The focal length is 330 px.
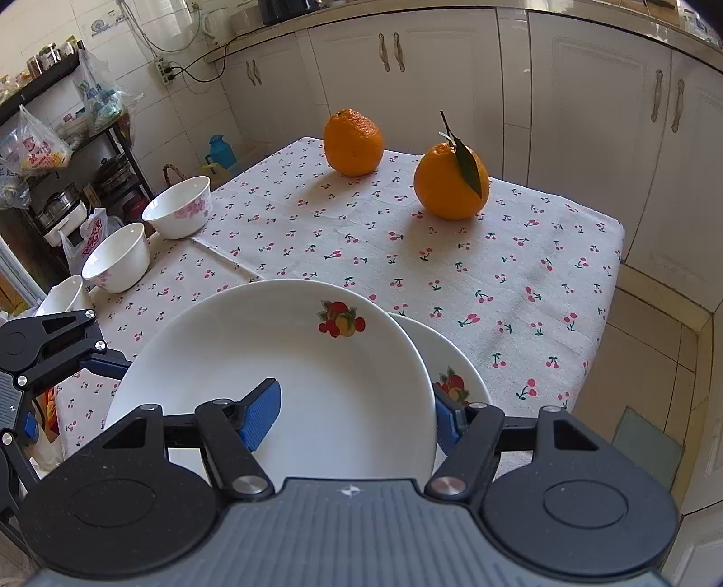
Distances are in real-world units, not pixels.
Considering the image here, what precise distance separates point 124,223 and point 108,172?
29.0 cm

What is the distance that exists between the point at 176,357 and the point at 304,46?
4.522 ft

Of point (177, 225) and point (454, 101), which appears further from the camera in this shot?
point (454, 101)

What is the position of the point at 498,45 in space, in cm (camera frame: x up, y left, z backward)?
(70.3, -39.6, -62.0)

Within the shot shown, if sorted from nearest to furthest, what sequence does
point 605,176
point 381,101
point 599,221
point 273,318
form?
point 273,318 → point 599,221 → point 605,176 → point 381,101

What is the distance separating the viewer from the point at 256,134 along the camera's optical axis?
5.618ft

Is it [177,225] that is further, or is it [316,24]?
[316,24]

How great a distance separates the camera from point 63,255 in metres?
1.079

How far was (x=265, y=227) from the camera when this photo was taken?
402 mm

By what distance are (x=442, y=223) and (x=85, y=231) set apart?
51.54 inches

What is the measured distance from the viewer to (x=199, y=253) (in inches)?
15.63

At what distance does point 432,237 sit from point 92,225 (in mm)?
1306

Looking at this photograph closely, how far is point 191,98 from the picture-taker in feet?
4.806

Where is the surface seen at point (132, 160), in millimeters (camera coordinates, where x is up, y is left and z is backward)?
(672, 971, -1164)

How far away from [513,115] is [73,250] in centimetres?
166.2

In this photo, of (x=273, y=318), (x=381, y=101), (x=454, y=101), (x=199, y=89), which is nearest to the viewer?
(x=273, y=318)

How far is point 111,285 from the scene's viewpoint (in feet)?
1.165

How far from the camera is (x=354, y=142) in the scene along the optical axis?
0.390m

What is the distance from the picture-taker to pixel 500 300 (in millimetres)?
256

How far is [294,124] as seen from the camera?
4.740ft

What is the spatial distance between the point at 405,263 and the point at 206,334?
0.197 m

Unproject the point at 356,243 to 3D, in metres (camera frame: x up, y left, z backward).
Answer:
(0.069, -0.007, -0.344)

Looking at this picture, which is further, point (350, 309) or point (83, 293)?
point (83, 293)
